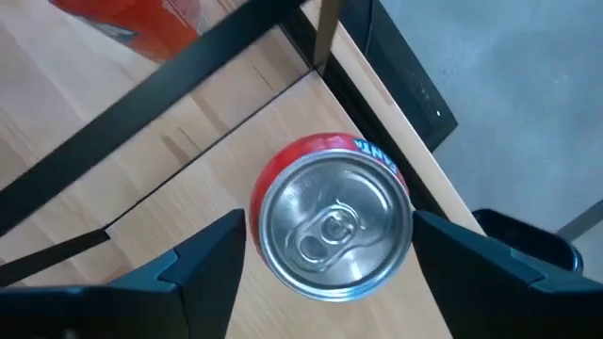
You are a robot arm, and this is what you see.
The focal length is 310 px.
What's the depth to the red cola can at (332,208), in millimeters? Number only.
105
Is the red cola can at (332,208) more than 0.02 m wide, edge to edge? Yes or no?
Yes.
